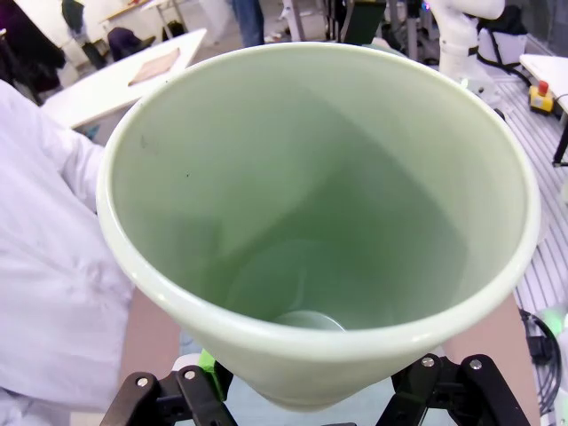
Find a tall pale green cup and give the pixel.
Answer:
[319,222]

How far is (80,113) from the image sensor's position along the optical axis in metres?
1.136

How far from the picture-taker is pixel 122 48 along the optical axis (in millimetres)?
2985

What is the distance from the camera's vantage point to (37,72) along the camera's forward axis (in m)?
2.029

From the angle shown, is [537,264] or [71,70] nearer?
[537,264]

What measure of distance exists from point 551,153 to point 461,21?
432 mm

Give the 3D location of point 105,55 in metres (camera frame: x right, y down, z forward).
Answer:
(-2.671, -2.426, 3.871)

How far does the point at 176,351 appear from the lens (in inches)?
16.93

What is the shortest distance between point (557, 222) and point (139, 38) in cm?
453.4

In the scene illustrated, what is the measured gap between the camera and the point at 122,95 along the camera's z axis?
1.096 m

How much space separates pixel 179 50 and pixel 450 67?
3.594 ft

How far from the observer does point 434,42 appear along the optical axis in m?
2.524

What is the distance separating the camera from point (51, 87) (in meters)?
2.174

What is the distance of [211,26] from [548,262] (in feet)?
13.270

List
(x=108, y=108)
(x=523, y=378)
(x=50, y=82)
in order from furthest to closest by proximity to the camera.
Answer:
(x=50, y=82)
(x=108, y=108)
(x=523, y=378)

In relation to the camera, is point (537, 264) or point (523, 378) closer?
point (523, 378)

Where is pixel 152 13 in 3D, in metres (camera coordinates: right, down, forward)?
(-1.648, -2.549, 3.228)

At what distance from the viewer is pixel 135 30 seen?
11.211 feet
